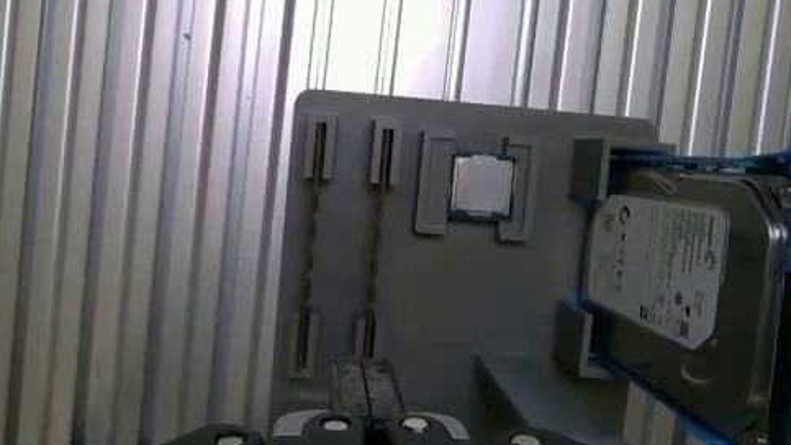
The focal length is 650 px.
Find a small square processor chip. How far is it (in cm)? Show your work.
Location: (480, 185)
Edges: (480, 218), (485, 155)
Size in the image = sqrt((485 - 480)**2 + (218 - 155)**2) = 63 px
True size ~ 3.5 cm
Depth = focal length * true size / size in the image = 650 * 3.5 / 63 = 36.1 cm
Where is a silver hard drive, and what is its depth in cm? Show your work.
Location: (682, 290)
Edges: (688, 414), (719, 173)
Size in the image = sqrt((719 - 688)**2 + (414 - 173)**2) = 243 px
True size ~ 9.9 cm
Depth = focal length * true size / size in the image = 650 * 9.9 / 243 = 26.5 cm
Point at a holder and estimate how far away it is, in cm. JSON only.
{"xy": [444, 318], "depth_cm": 37.0}
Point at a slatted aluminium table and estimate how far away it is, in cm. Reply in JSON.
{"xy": [115, 185], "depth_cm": 37.5}
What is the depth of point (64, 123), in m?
0.374
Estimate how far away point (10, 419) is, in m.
0.383
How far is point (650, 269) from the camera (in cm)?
29.5
